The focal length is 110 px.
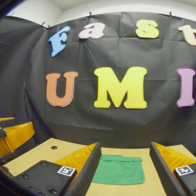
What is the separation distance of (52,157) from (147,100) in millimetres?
758

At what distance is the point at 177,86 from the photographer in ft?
1.774

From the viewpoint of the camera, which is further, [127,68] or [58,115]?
[58,115]

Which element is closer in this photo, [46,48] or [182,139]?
[182,139]

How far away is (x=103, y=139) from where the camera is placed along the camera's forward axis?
2.314ft

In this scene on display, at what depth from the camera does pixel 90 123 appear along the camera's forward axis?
71.8cm

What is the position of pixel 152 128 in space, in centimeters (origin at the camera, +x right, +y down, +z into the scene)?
(34.9, 23.0, 60.0)

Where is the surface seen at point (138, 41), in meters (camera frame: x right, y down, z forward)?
(0.272, -0.479, 0.637)

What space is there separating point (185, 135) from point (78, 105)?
0.821 m

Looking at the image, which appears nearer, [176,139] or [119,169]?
[119,169]

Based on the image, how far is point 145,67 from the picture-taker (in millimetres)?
616

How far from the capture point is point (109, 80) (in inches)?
26.76

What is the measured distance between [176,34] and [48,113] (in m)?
1.303

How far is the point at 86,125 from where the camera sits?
0.727 meters

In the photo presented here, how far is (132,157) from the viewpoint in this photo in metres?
0.541

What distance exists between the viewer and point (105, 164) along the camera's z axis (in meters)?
0.492

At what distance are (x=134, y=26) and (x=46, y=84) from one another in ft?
2.915

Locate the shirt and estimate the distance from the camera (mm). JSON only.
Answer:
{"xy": [118, 170], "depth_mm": 431}
